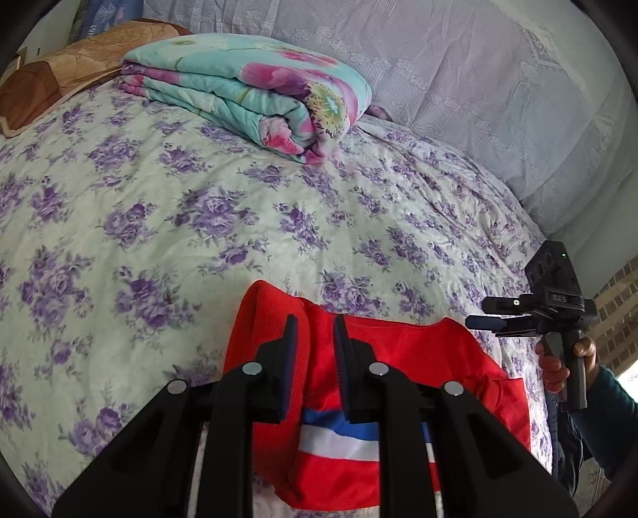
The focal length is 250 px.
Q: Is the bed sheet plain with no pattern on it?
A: No, the sheet is printed with purple flowers.
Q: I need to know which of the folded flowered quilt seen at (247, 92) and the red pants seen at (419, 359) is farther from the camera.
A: folded flowered quilt
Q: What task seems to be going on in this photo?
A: Someone seems to be using hand-held grippers to handle or fold a red garment on a bed.
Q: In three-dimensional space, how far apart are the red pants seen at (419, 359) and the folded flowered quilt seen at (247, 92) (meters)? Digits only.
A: 0.380
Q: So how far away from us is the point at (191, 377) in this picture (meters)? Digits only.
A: 0.119
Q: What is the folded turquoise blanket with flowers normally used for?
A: It is normally used to cover someone and keep them warm in bed.
